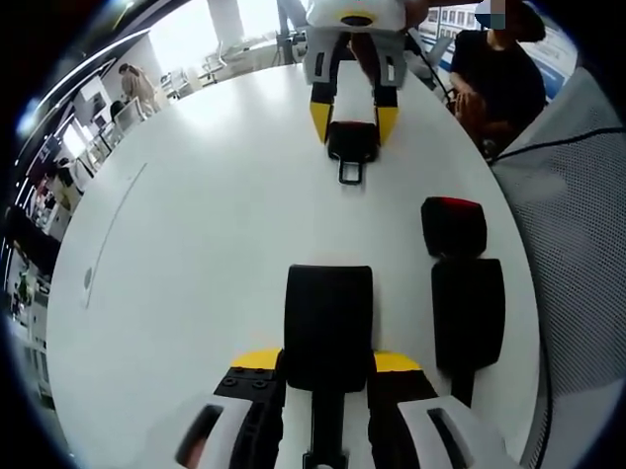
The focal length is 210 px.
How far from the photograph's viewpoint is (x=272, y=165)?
0.22 metres

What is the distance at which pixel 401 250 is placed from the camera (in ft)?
0.49

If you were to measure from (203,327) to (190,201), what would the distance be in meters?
0.14

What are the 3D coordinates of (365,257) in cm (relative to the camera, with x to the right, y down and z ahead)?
(3.8, 1.7, 15.0)

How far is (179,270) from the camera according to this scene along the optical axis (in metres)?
0.17

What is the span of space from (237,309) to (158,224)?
0.16 m

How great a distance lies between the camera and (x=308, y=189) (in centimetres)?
19.1

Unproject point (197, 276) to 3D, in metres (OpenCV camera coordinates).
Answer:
(-0.100, 0.035, 0.159)

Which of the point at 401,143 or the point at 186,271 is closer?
the point at 186,271

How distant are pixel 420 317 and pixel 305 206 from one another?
0.13 metres

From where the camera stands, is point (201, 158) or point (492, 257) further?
point (201, 158)

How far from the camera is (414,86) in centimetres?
32.9

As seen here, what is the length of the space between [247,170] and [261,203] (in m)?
0.06

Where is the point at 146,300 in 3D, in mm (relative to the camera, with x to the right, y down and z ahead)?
(-167, 61, 153)

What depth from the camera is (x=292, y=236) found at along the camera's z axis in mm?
167

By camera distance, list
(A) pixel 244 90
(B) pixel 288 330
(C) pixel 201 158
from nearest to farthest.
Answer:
(B) pixel 288 330
(C) pixel 201 158
(A) pixel 244 90

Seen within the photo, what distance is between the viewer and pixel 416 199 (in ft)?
0.56

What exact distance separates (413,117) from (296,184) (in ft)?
0.69

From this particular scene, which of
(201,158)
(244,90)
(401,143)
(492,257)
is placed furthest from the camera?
(244,90)

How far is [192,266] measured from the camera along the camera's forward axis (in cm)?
16.6

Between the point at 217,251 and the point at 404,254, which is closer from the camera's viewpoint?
the point at 404,254

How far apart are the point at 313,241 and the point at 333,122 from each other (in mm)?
135

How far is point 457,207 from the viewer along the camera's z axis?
12.7cm
